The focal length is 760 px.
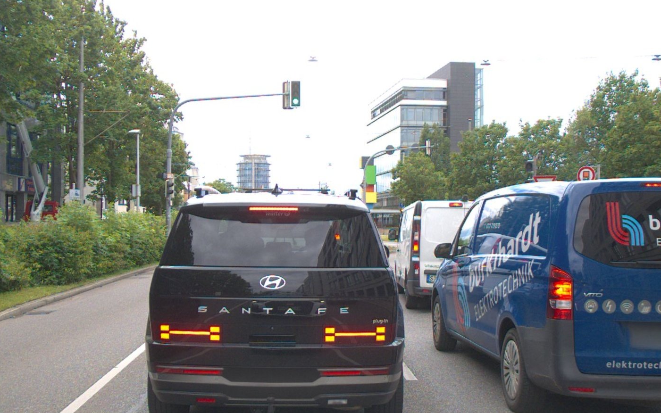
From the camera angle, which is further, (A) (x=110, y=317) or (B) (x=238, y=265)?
(A) (x=110, y=317)

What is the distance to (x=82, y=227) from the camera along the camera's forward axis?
746 inches

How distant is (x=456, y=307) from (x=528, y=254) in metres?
2.54

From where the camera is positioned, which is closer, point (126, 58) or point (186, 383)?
point (186, 383)

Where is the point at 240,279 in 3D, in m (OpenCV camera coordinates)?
(-0.57, 0.44, 4.83)

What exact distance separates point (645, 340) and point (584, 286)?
22.4 inches

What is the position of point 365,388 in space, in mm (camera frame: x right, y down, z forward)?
(226, 1120, 4899)

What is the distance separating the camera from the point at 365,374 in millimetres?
4888

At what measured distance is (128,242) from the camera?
21.6 metres

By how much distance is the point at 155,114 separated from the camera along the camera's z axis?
160 feet

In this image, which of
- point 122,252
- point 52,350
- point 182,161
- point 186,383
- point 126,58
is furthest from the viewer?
point 182,161

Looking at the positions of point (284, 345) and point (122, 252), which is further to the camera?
point (122, 252)

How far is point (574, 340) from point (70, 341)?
6.99m

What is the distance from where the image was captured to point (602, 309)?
5.55 meters

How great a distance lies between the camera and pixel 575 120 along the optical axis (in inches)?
2493

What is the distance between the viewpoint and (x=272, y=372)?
480 centimetres

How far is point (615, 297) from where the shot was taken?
18.2 feet

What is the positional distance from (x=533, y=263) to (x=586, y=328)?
0.74 meters

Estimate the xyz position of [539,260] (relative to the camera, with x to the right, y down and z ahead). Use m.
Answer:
(1.64, 0.40, 6.02)

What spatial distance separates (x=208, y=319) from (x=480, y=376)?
3.94 meters

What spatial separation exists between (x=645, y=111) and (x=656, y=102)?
130cm

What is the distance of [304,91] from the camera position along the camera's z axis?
91.7ft

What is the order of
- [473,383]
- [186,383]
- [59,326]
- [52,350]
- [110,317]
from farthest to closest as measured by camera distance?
1. [110,317]
2. [59,326]
3. [52,350]
4. [473,383]
5. [186,383]
